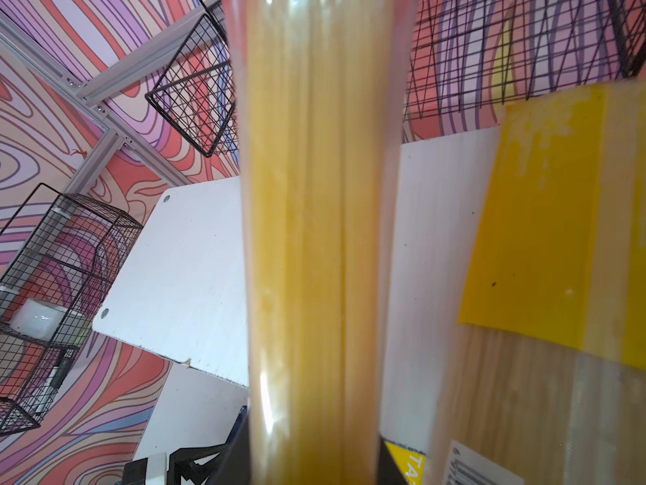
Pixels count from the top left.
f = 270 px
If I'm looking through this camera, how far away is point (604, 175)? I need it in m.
Approx. 0.134 m.

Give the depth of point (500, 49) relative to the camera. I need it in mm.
Approx. 332 mm.

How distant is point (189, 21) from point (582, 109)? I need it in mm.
Approx. 437 mm.

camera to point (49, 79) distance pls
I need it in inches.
Approx. 19.5 in.

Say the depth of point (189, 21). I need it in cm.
Approx. 35.8 cm.

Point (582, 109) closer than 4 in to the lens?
No.

